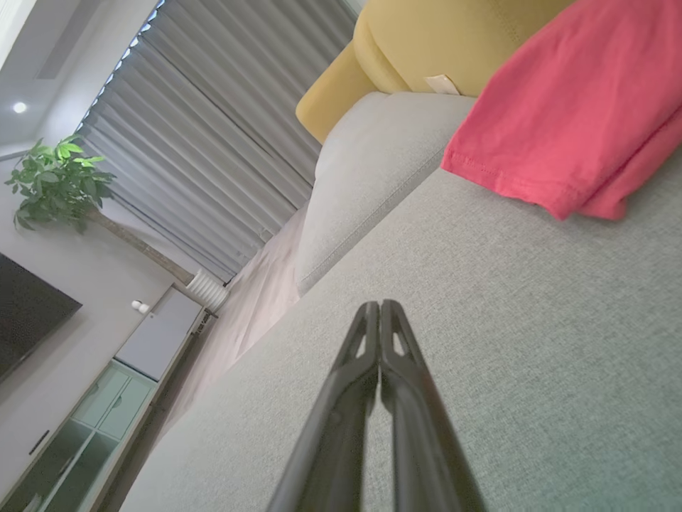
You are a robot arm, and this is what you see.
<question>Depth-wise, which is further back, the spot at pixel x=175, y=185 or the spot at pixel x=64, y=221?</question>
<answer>The spot at pixel x=175, y=185</answer>
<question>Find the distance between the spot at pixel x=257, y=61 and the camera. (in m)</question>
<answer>3.55m</answer>
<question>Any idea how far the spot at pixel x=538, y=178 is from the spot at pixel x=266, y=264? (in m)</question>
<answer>3.17m</answer>
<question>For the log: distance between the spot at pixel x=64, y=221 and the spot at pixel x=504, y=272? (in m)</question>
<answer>4.01m</answer>
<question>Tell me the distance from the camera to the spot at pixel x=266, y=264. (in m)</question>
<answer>3.28m</answer>
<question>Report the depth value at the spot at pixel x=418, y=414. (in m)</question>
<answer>0.06m</answer>
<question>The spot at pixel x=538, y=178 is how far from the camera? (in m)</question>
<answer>0.22m</answer>
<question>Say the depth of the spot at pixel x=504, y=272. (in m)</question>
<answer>0.22m</answer>
